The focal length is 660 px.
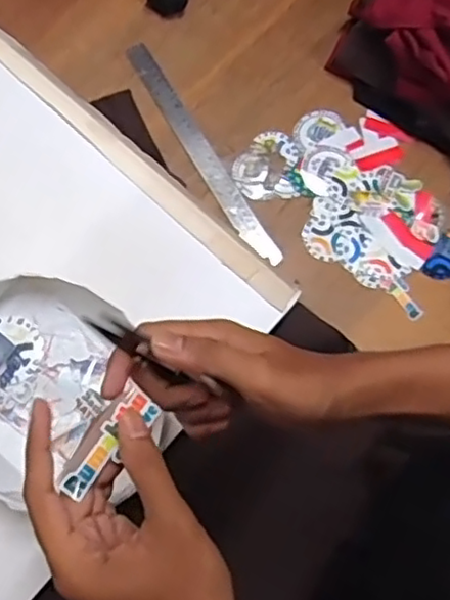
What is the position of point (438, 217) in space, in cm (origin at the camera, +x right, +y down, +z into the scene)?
(24.3, -9.6, 79.5)

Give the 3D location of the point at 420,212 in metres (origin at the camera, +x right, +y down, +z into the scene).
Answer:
(0.224, -0.102, 0.794)

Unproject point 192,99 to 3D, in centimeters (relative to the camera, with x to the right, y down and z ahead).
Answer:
(-4.0, -24.2, 79.5)

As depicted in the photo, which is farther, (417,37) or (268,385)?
(417,37)

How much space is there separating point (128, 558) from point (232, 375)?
0.108 metres

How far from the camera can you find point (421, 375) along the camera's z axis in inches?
16.15

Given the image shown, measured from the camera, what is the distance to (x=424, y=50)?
738mm

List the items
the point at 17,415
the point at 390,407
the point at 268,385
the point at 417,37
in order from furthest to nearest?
1. the point at 417,37
2. the point at 17,415
3. the point at 390,407
4. the point at 268,385

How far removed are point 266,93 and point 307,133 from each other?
0.071 m

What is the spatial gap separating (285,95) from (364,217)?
0.591 feet

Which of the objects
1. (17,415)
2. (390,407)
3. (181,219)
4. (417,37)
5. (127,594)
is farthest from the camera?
(417,37)

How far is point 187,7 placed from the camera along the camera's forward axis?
83.4 centimetres

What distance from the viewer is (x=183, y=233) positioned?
58.0 centimetres

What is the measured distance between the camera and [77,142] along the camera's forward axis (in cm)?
58.7

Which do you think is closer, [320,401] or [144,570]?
[144,570]

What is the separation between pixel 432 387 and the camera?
1.346 feet

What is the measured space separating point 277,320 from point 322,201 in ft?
0.852

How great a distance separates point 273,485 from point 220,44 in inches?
20.74

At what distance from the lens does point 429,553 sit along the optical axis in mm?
438

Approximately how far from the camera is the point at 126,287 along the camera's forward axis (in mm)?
571

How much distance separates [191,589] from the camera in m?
0.339

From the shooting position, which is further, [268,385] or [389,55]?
[389,55]

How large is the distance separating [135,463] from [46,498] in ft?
0.171
